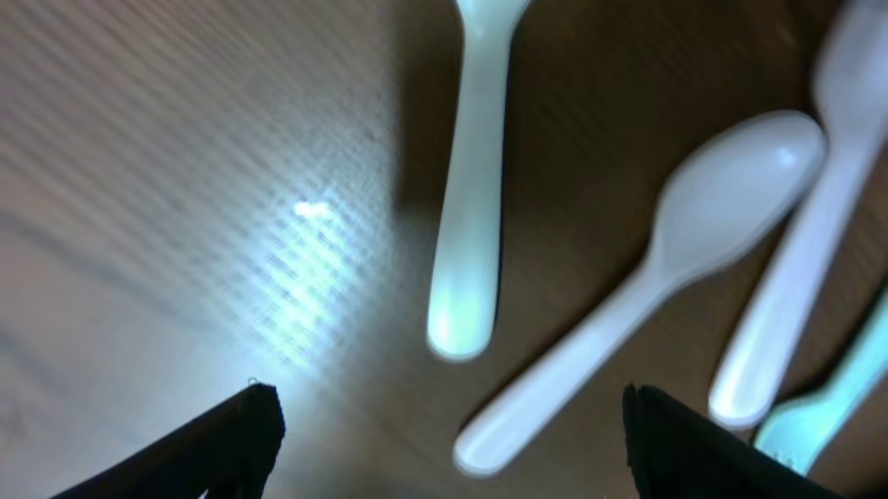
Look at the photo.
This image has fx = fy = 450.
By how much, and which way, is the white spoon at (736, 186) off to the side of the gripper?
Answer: Looks like 0.089 meters to the right.
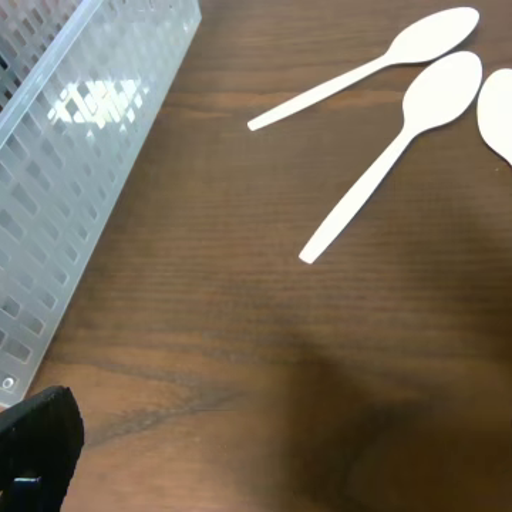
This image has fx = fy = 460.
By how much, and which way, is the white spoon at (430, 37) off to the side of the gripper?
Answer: Looks like 0.094 meters to the right.
